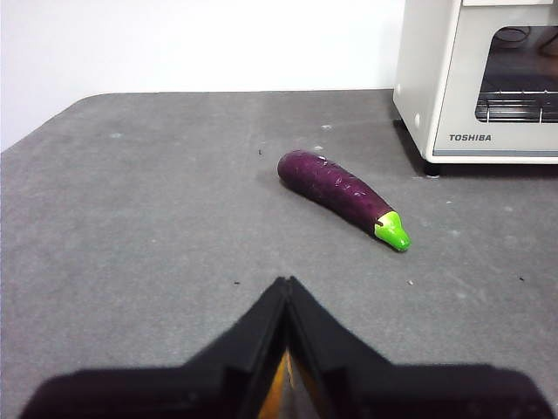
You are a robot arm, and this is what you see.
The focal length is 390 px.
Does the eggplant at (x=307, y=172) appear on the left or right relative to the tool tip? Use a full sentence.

The lateral correction needed for the eggplant at (x=307, y=172) is to the right.

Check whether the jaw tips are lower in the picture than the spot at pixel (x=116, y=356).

No.

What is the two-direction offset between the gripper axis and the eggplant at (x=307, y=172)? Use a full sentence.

The alignment correction needed for the eggplant at (x=307, y=172) in the end effector's frame is 20 mm to the right and 30 mm down.

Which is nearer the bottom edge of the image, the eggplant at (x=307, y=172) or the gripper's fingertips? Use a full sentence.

The gripper's fingertips are closer to the bottom edge than the eggplant at (x=307, y=172).

